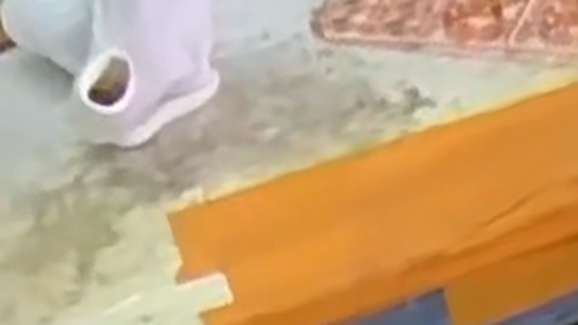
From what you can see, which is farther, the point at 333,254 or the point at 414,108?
the point at 414,108

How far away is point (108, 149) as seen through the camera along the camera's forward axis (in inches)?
21.63

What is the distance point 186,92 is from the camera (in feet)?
1.863

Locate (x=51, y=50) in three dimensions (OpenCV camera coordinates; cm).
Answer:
(-10.8, -5.1, 60.2)

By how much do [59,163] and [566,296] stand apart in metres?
0.216

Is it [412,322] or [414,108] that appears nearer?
[412,322]

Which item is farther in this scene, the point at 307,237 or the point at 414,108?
the point at 414,108

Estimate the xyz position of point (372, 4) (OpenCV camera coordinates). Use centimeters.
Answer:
(3.9, -7.4, 62.1)

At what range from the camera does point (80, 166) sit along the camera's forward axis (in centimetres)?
55.0

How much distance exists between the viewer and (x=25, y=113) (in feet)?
1.931

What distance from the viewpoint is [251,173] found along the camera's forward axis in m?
0.534

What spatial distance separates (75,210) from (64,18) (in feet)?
0.361

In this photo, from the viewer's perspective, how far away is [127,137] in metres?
0.553

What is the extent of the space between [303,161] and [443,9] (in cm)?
11.8

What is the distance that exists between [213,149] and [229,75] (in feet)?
0.158

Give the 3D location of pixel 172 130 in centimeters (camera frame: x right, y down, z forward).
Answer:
(-4.9, -1.4, 56.0)

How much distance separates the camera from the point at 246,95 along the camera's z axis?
57.9 cm

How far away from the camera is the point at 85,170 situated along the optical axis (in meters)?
0.545

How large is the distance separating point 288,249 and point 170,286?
0.152 ft

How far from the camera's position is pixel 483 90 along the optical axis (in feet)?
1.832

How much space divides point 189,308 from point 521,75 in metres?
0.188
